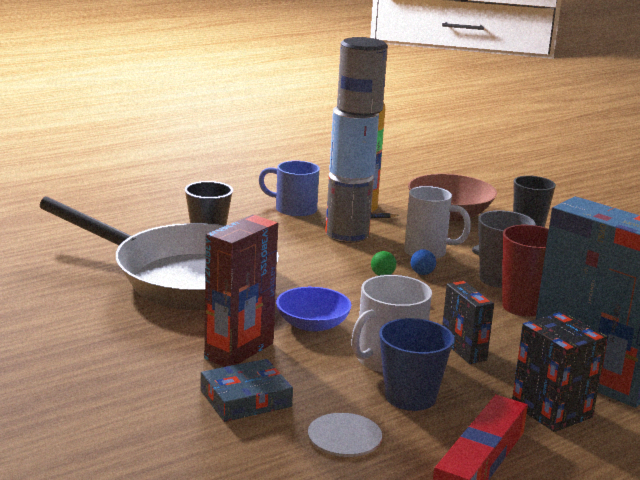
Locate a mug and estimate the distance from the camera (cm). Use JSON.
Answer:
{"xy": [294, 187], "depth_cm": 187.6}

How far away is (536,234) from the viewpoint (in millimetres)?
1602

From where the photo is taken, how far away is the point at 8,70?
268.7 centimetres

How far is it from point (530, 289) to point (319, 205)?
512 millimetres

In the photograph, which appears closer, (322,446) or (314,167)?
(322,446)

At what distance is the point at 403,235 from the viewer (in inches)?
72.47

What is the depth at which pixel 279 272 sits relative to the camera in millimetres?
1677

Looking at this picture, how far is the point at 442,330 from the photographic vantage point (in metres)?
1.35

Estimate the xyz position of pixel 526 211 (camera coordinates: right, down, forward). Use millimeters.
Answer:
(343, -47, 1806)

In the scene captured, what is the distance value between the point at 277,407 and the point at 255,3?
99.84 inches

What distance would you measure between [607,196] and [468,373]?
0.79 metres

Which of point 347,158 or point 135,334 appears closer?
point 135,334

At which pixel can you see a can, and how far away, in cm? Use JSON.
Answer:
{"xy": [362, 76], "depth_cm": 168.0}

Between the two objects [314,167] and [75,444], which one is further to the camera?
[314,167]

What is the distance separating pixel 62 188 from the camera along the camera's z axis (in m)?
1.96

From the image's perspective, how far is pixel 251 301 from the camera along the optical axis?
4.577 feet

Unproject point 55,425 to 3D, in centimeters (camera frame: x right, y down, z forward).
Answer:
(-30.6, 21.5, 125.8)

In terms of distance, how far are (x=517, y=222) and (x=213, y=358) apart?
1.830 feet

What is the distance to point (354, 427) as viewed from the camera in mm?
1279
